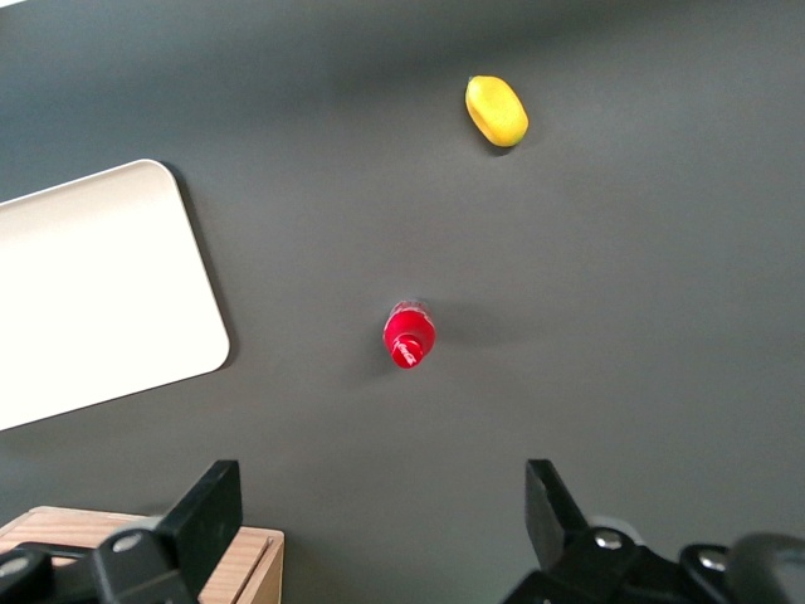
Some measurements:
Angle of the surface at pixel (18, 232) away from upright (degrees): 90°
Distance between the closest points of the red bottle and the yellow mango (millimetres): 197 millimetres
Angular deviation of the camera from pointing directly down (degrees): 7°
